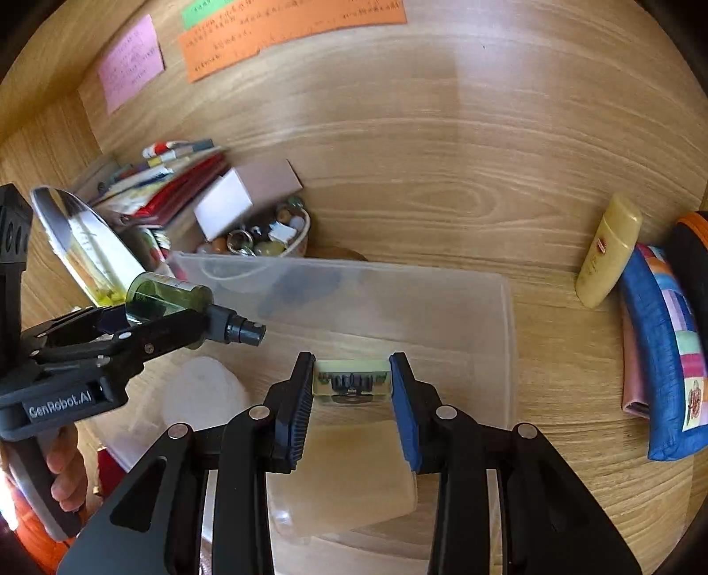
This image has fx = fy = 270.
(1) am i right that the pale translucent container @ (345, 474) is further from camera than the surface at (309, 109)
Answer yes or no.
Solution: No.
(2) What depth does the camera see the surface at (436, 171) at, in m? Just the number.
Solution: 0.198
(3) Estimate how far from the lens the surface at (227, 435) is. (Unit: m) Just the number.
Solution: 0.062
(4) Give me the depth of the surface at (288, 504). (Unit: m) Just the number.
Solution: 0.080
